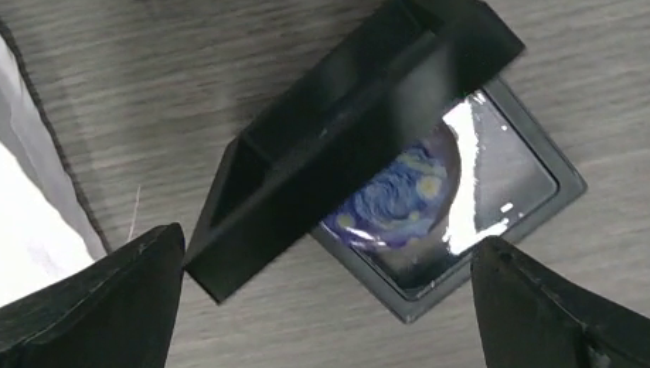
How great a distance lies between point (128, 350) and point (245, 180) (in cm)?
4.6

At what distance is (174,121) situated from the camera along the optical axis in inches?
6.79

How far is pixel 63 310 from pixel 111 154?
9.0 centimetres

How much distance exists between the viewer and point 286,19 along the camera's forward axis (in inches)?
6.39

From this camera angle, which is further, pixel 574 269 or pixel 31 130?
pixel 574 269

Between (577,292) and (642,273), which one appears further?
(642,273)

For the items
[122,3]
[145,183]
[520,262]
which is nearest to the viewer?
[520,262]

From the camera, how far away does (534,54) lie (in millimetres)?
169

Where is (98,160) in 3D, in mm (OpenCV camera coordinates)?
(-65, -7, 176)

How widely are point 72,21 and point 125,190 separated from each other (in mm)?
49

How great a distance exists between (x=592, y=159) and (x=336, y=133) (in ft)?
0.38

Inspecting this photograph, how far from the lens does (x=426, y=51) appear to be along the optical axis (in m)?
0.10

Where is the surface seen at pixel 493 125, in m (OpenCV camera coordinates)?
(0.047, -0.016, 0.169)

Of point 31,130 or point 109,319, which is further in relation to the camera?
point 31,130

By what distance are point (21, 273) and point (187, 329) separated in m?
0.05

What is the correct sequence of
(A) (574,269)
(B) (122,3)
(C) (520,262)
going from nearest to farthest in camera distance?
1. (C) (520,262)
2. (B) (122,3)
3. (A) (574,269)

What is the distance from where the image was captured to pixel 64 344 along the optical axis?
8.6cm

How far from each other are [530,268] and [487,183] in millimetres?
65

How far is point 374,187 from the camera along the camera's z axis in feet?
0.55

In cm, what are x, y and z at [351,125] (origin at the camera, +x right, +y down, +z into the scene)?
(0.4, -1.0, 9.9)

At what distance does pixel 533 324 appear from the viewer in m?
0.10

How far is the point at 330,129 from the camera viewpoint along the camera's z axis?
10.5 centimetres

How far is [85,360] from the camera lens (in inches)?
3.67
